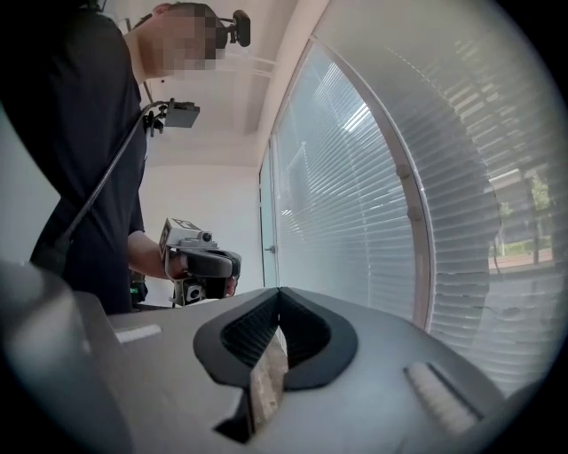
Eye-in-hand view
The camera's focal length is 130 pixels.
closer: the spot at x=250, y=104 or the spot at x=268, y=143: The spot at x=268, y=143.
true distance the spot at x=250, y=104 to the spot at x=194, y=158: 136 cm.
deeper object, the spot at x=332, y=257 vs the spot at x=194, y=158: The spot at x=194, y=158.
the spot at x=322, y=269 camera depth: 58 cm.
